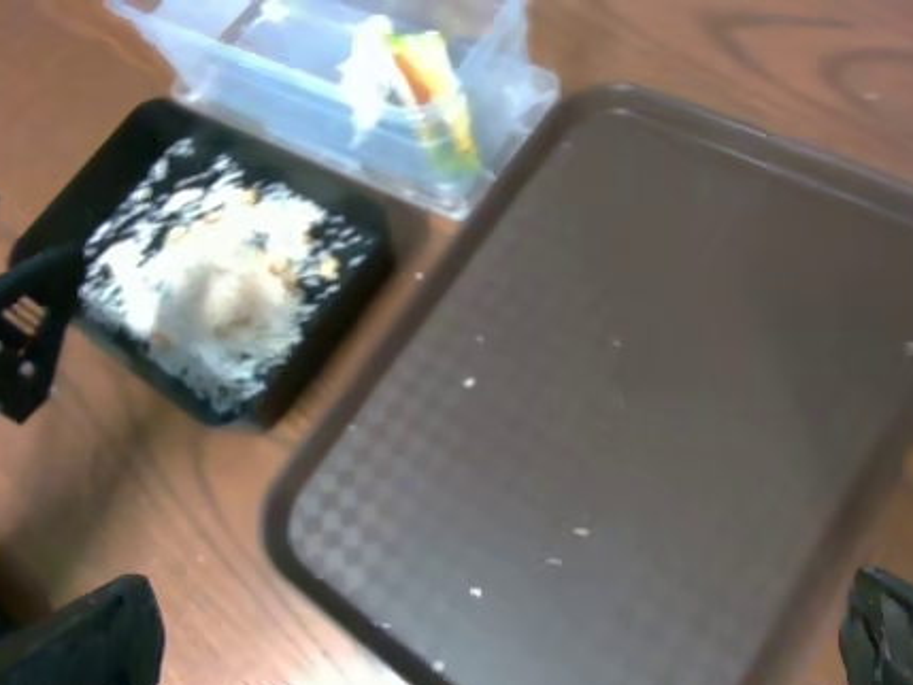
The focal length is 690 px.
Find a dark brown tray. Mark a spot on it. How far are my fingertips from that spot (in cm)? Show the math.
Where the fingertips would meet: at (486, 633), depth ≈ 9.5 cm
Dark brown tray: at (571, 507), depth ≈ 40.2 cm
Forward = object depth − fingertip depth = 40.2 − 9.5 = 30.7 cm
Right of the fingertips ≈ 4.9 cm
Down from the fingertips ≈ 3.9 cm
Straight-line distance = √(forward² + right² + down²) = √(30.7² + 4.9² + 3.9²) = 31.3 cm
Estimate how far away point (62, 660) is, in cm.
7.5
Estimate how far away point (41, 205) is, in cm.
58.7
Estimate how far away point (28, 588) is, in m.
0.457
